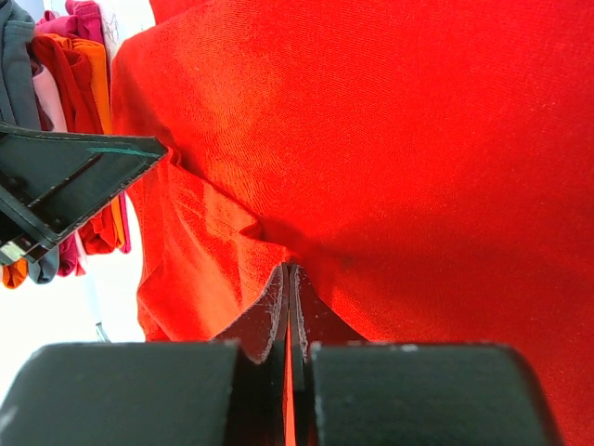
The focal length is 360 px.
range to the red cloth near 394,146 from gripper tips:
66 mm.
